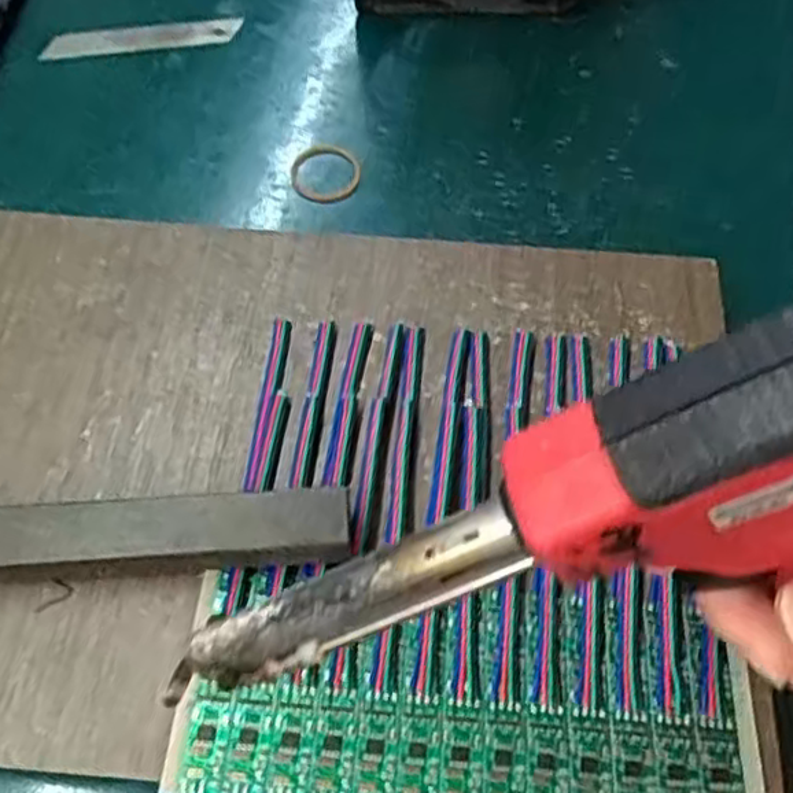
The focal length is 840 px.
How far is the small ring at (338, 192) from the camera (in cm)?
39.2
